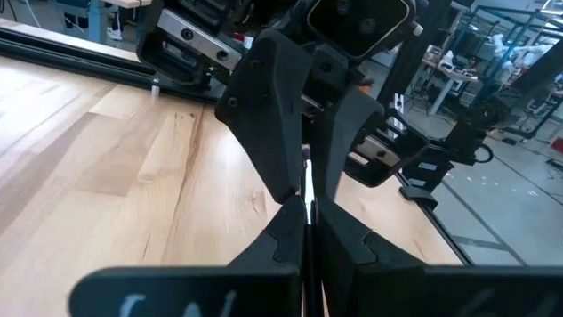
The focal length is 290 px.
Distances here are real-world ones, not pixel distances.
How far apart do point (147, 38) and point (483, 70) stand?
5.26 metres

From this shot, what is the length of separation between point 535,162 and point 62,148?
582.0 centimetres

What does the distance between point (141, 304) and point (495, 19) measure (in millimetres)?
5536

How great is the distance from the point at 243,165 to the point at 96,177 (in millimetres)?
163

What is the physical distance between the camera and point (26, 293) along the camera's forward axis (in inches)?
7.08

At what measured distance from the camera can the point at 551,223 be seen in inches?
104.47

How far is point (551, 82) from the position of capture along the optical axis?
0.56m

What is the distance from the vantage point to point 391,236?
1.132 feet

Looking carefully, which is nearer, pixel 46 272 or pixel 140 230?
pixel 46 272

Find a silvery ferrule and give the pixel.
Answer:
(308, 190)

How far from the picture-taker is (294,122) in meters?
0.13

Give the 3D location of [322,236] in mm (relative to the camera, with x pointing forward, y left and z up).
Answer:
(87, -12, -23)

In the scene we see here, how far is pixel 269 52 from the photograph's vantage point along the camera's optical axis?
0.14 meters

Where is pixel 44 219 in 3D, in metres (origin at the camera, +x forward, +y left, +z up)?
(0.226, 0.187, -0.048)

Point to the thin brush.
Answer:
[308, 220]

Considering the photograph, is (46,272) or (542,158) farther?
(542,158)

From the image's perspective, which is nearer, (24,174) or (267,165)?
(267,165)

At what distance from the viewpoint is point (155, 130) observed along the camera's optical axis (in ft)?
1.26

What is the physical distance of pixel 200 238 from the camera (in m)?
0.26
